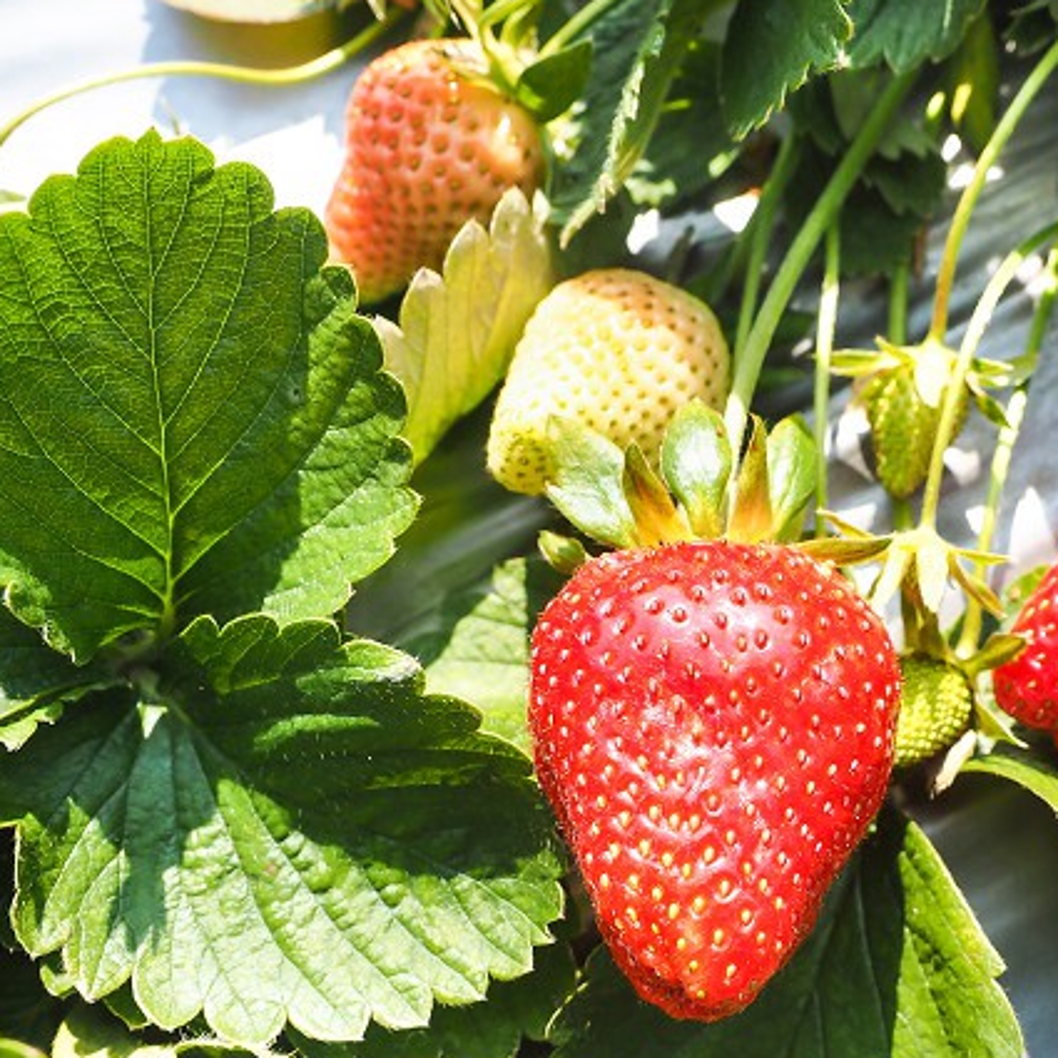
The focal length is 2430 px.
Give me the depth of the unripe white strawberry at pixel x=603, y=369. No need to be exact.
Answer: I'd estimate 242 mm.
Give me the difference in range between the green plant stalk at pixel x=202, y=68 and the spot at pixel x=158, y=845, the first being farther. No need to be exact.
Answer: 39 mm farther.
How far from the camera would you say the green strawberry leaf at pixel x=280, y=842 is? No need to be exact.
Answer: It's 231 mm away.
